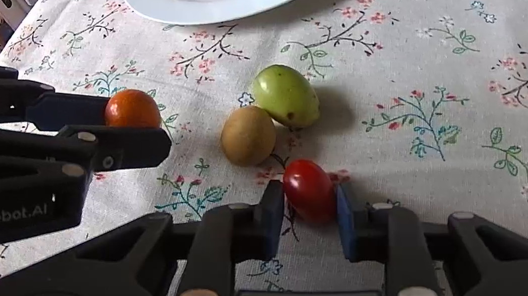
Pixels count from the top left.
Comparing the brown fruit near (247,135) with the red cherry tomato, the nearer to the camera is the red cherry tomato.
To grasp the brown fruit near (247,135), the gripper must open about twenty-seven millimetres.
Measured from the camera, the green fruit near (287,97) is one hundred eighty-six millimetres away.
